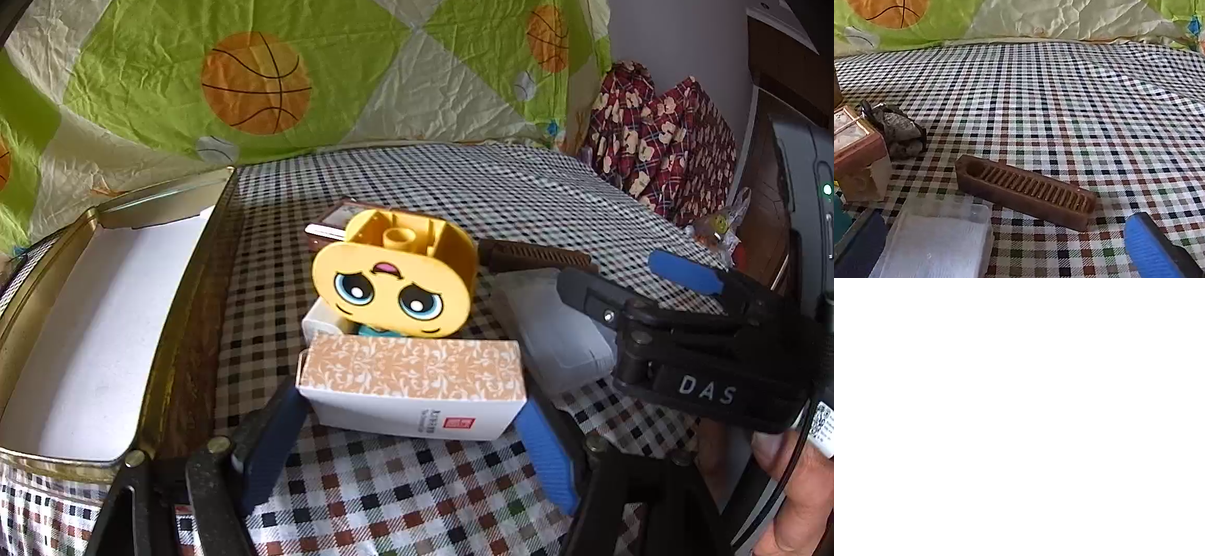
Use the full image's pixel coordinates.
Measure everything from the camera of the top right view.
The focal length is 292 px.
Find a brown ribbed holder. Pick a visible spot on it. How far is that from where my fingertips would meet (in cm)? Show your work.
Where the fingertips would meet: pixel (1006, 210), depth ≈ 12.9 cm
Brown ribbed holder: pixel (1023, 189), depth ≈ 18.3 cm
Ahead = object depth - fingertip depth = 18.3 - 12.9 = 5.4 cm
Right of the fingertips ≈ 1.1 cm
Down from the fingertips ≈ 0.1 cm
Distance = √(ahead² + right² + down²) = √(5.4² + 1.1² + 0.1²) = 5.5 cm
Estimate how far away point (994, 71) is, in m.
0.399
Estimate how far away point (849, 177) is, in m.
0.179
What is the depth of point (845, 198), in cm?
18.9
